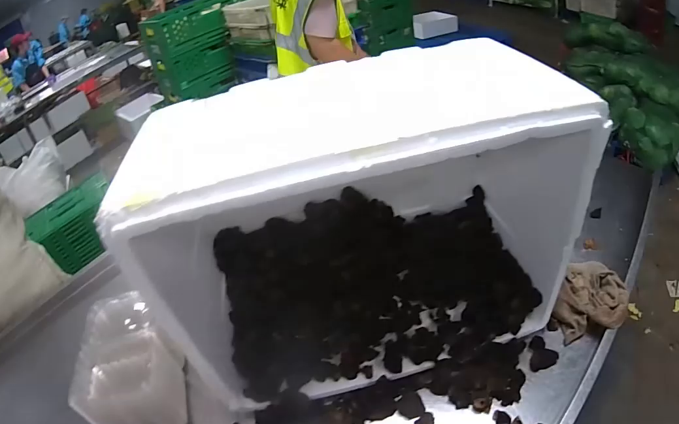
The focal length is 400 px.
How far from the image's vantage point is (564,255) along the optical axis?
21.00 inches

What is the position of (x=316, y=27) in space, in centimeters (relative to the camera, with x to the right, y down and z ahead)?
(-6.8, -60.3, 121.2)

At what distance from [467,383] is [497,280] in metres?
0.198

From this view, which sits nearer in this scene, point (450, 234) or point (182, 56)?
point (450, 234)

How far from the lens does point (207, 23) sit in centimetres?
181.5

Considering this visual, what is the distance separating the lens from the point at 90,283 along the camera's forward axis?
95.1cm

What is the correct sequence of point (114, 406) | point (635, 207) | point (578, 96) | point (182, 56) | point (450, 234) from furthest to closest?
point (182, 56) → point (635, 207) → point (450, 234) → point (114, 406) → point (578, 96)

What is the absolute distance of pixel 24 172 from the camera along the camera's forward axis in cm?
189.3

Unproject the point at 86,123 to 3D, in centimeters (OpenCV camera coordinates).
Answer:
(-250.2, -90.1, 334.7)

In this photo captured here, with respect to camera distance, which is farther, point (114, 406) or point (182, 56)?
point (182, 56)

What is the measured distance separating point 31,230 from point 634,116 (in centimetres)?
357.6

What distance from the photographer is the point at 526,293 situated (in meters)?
0.641

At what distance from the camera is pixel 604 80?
2.265 metres

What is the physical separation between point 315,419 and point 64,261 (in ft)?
5.709

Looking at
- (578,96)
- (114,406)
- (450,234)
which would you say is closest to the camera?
(578,96)

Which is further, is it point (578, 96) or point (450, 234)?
point (450, 234)

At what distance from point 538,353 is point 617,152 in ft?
6.798

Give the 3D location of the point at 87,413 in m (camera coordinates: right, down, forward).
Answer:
(-0.413, 0.336, 0.506)

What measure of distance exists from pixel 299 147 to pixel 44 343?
3.099 ft

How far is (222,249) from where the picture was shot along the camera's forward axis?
734 mm

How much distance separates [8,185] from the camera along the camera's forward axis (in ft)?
6.005

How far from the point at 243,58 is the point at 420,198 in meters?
1.361

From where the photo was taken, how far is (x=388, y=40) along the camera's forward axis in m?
3.022
